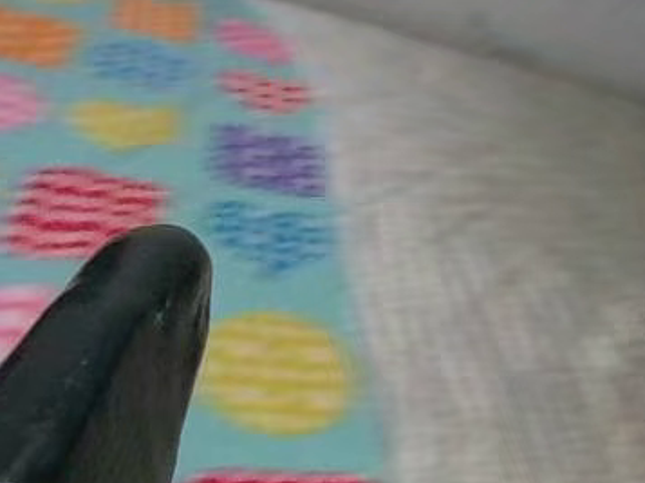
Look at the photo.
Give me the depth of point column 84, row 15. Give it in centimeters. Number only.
98.9
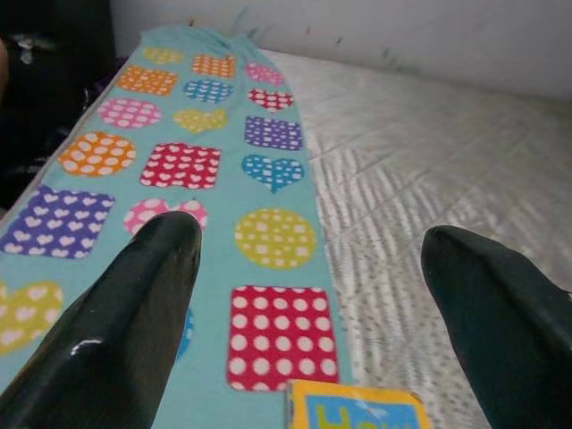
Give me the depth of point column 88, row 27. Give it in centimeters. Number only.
101.6
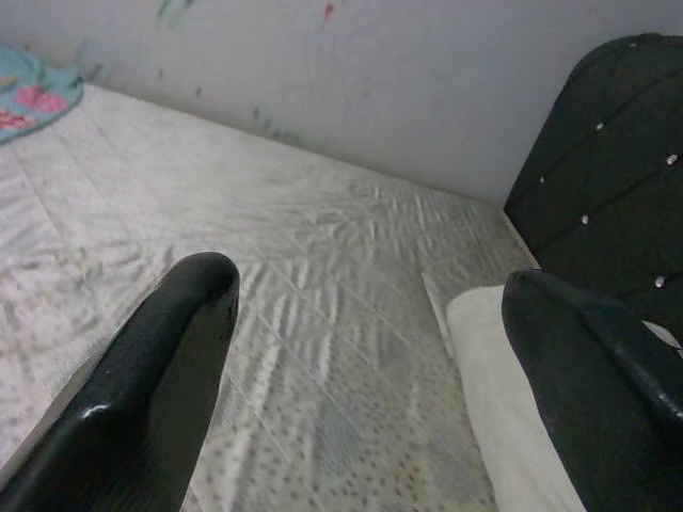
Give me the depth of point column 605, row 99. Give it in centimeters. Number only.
97.6
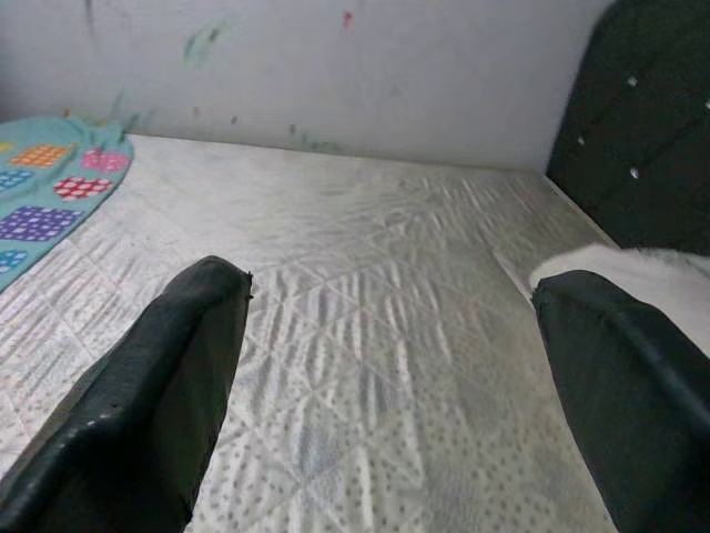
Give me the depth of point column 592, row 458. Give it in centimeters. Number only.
8.1
